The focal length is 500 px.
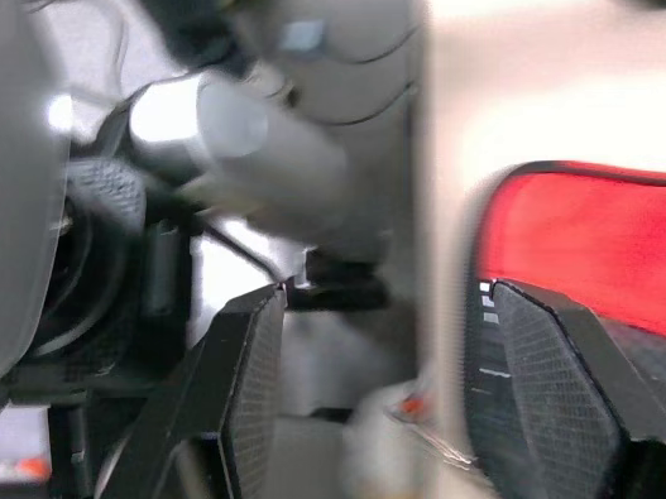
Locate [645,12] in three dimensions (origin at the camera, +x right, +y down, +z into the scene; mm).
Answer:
(168, -128, 266)

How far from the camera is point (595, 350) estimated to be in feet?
0.238

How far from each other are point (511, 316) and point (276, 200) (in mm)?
329

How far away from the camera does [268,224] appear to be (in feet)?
1.460

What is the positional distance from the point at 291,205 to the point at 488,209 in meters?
0.225

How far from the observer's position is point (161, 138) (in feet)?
1.112

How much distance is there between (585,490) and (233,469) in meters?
0.048

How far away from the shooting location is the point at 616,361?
71 millimetres

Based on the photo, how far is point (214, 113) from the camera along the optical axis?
342 mm

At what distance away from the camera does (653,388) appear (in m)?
0.067

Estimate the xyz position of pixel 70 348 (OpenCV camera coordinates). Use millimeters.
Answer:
(-132, 50, 248)

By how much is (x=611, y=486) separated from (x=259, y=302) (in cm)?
5.9

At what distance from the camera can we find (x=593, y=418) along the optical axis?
0.066 meters

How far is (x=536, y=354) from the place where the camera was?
0.282 ft

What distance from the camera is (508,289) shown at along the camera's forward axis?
0.102 metres

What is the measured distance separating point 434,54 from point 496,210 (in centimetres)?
9.8

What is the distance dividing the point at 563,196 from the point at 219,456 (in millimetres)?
208

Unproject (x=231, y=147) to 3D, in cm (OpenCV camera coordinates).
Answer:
(-7.1, -7.2, 35.0)
